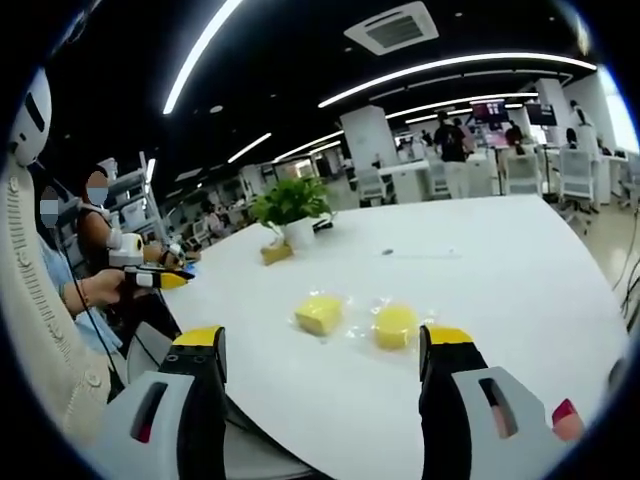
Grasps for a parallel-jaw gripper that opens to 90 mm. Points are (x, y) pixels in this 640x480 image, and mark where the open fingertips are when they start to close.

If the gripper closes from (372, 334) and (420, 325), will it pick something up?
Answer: Yes

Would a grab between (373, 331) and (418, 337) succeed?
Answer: Yes

